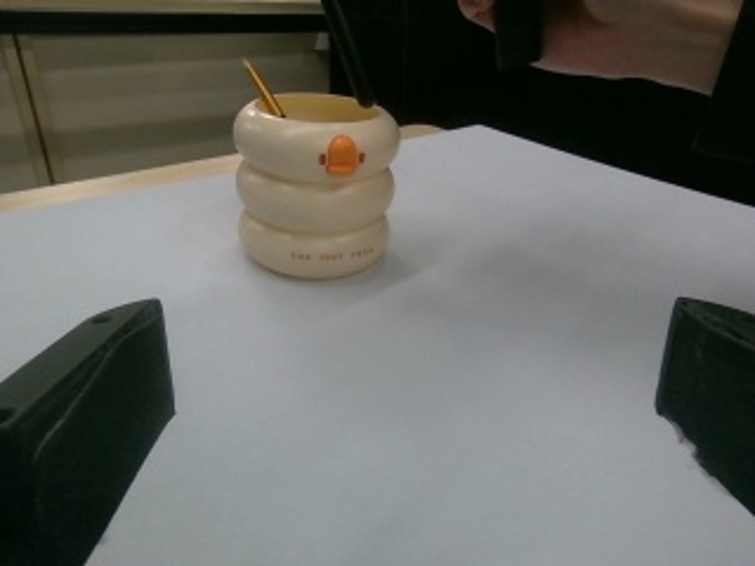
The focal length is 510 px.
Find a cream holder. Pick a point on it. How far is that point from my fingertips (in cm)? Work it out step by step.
Where the fingertips would meet: pixel (408, 313), depth ≈ 11.2 cm
Cream holder: pixel (314, 175), depth ≈ 28.5 cm
Ahead = object depth − fingertip depth = 28.5 − 11.2 = 17.3 cm
Right of the fingertips ≈ -3.6 cm
Down from the fingertips ≈ -6.6 cm
Distance = √(ahead² + right² + down²) = √(17.3² + (-3.6)² + (-6.6)²) = 18.9 cm
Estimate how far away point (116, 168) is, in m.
1.504
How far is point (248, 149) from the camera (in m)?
0.293
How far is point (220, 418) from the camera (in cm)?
22.3
